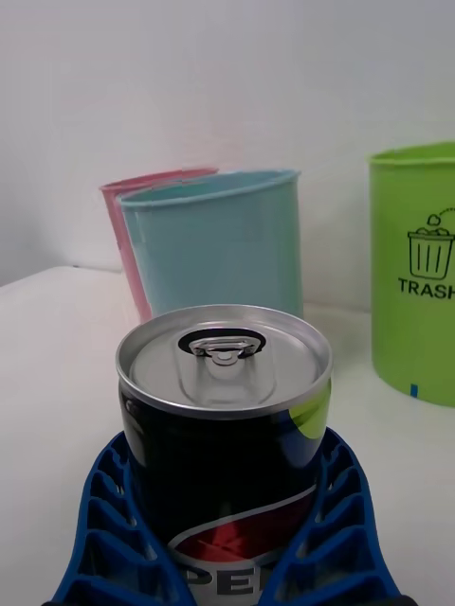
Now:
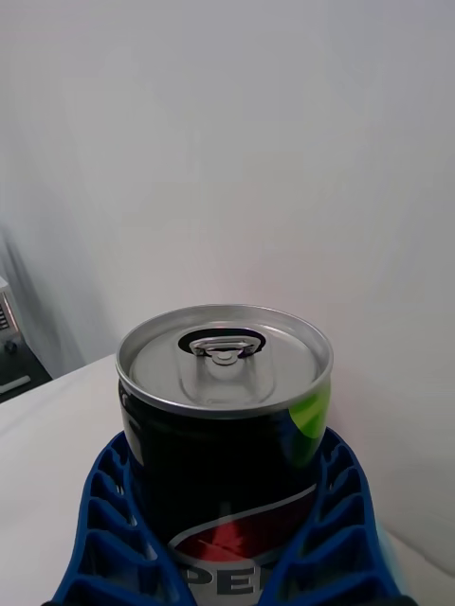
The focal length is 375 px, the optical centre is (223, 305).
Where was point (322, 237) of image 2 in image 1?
[236, 71]
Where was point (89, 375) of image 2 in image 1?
[33, 280]
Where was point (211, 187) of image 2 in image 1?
[150, 56]
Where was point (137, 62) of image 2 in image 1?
out of view
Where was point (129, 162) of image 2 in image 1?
[69, 54]
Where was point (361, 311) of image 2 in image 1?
[265, 122]
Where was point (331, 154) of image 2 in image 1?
[238, 3]
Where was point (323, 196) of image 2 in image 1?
[235, 38]
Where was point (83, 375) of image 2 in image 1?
[27, 281]
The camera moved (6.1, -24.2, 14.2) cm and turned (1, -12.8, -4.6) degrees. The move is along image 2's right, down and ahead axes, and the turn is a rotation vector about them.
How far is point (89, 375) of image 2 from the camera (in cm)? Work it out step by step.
In image 1: (33, 280)
Lens distortion: small
Without the rotation = (33, 280) rotated by (-1, 12.8, 4.6) degrees = (131, 278)
Parallax in y = 278 − 375 = -97 px
Pixels from centre = 278 − 305 = -27 px
Depth = (focal length × move down − pixels from centre × move ahead) ÷ parallax = (375 × (-24.2) − (-27) × 14.2) ÷ (-97) = (-9075 − (-383.4)) ÷ (-97) = -8691.6 ÷ (-97) = 89.6 cm
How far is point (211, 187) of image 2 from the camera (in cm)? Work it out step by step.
In image 1: (150, 56)
Lens distortion: too large to triangulate
Depth by eye ≈ 45.3 cm
